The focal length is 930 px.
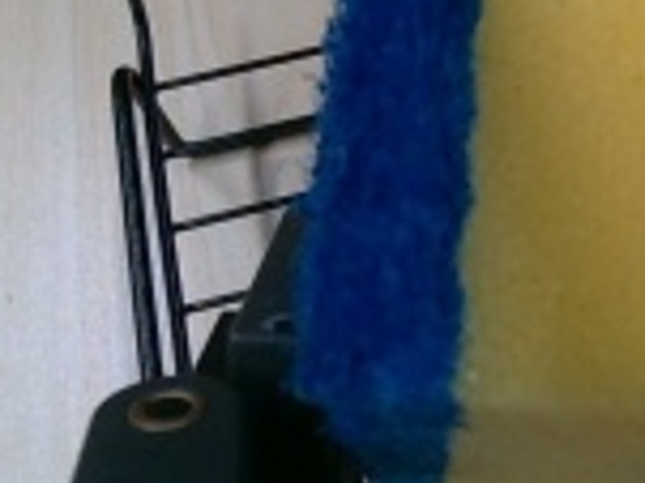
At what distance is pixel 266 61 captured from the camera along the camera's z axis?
0.746 ft

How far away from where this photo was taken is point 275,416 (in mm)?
79

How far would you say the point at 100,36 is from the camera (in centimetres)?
26.4

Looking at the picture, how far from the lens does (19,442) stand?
0.739 ft

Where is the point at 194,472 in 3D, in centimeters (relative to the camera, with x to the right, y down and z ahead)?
(-0.9, 1.6, 6.7)

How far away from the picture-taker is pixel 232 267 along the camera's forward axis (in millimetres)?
231

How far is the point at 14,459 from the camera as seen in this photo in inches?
8.82

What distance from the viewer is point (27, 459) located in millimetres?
223

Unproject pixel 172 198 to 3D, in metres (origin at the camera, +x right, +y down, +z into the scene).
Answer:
(-0.037, -0.011, 0.239)

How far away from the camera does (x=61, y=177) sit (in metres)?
0.250

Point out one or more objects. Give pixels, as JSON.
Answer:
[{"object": "sponge", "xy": [638, 79]}]
